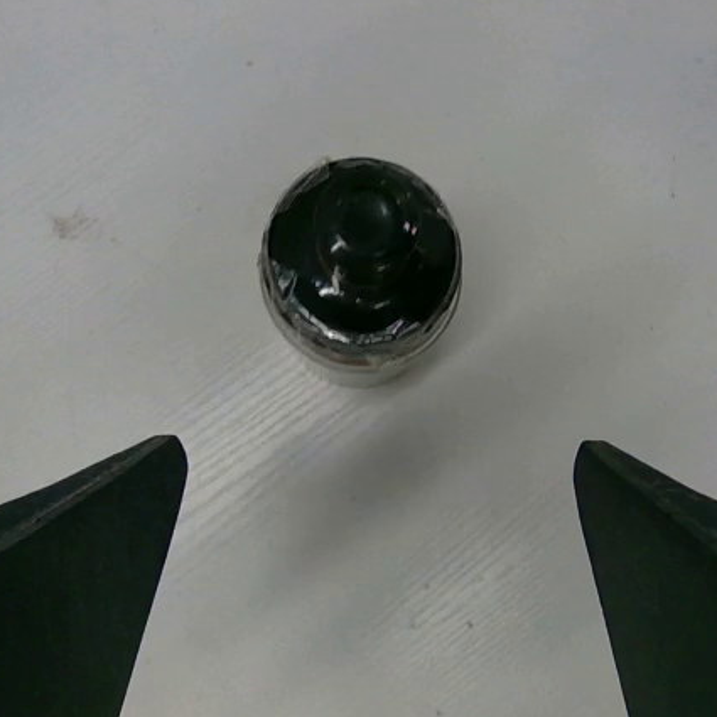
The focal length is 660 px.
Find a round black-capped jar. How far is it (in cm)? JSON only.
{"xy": [361, 262], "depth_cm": 17.0}
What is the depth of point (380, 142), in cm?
29.6
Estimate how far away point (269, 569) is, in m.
0.28
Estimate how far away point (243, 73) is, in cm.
29.4
